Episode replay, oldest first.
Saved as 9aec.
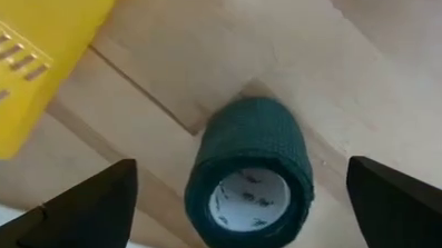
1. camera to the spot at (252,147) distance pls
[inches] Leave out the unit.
4.8
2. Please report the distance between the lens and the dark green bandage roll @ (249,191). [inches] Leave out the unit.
5.7
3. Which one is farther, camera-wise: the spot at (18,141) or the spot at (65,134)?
spot at (65,134)
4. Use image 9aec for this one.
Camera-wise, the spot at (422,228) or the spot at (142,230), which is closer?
spot at (422,228)
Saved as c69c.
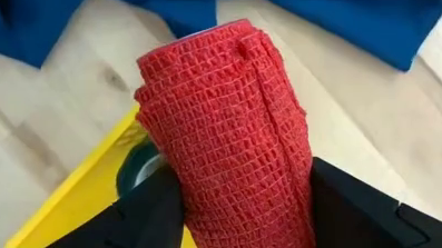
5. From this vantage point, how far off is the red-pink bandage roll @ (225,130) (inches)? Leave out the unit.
3.7
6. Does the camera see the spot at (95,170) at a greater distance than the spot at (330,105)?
No
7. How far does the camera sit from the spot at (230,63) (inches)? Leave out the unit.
3.7
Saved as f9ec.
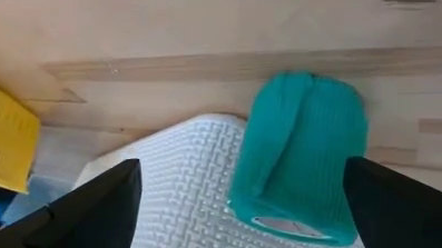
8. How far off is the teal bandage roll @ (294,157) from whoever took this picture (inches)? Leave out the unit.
5.0
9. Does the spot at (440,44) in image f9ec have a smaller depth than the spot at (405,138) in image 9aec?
Yes
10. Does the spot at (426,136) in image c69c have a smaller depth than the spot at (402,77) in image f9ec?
No
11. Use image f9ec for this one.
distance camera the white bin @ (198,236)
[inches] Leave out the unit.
5.9
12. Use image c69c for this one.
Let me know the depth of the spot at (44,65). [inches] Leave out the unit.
8.8
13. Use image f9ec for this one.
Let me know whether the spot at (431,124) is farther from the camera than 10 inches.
No
